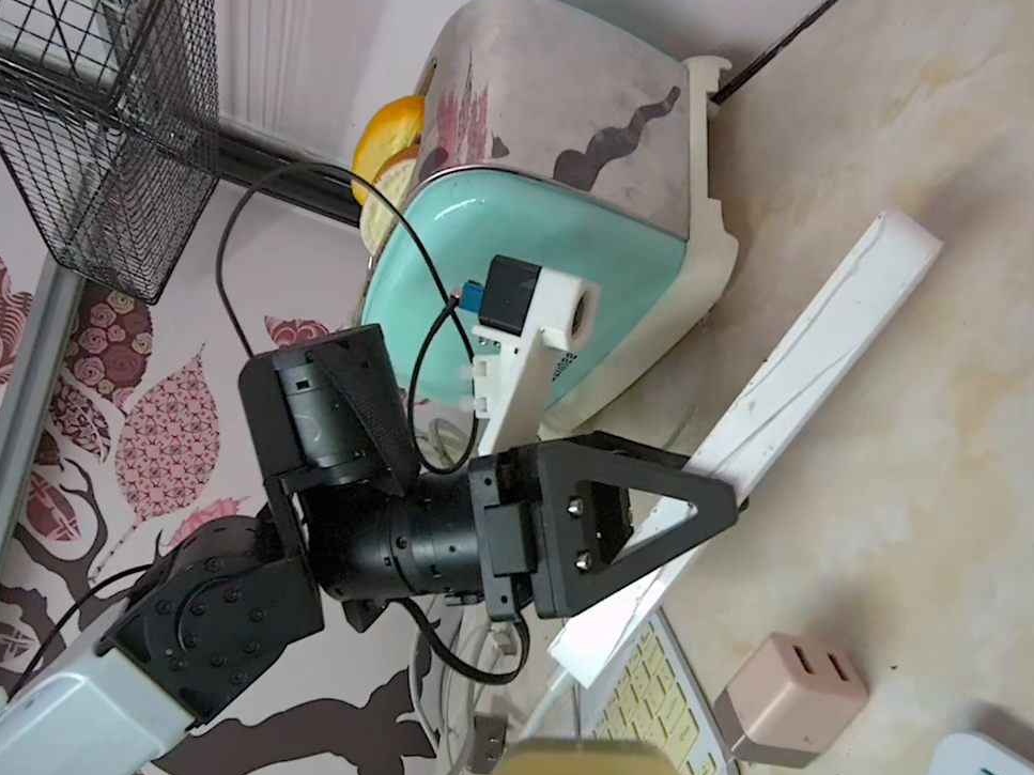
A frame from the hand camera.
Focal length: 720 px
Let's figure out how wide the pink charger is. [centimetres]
5.7

